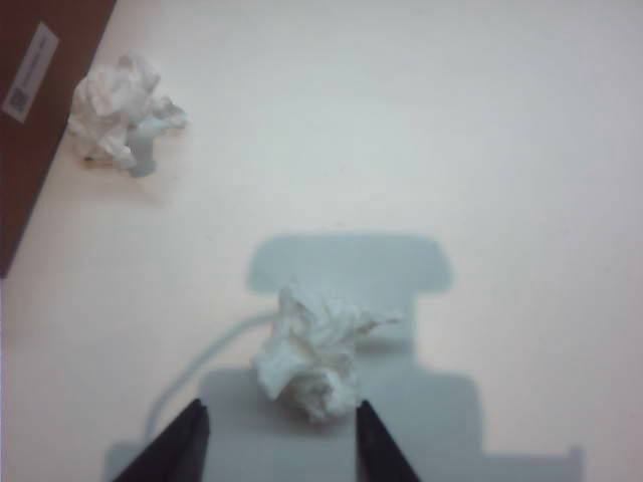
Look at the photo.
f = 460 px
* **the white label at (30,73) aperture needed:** 0.4 inches
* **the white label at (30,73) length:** 1.6 inches
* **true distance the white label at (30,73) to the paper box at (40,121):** 0.8 inches
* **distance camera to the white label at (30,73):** 7.6 inches
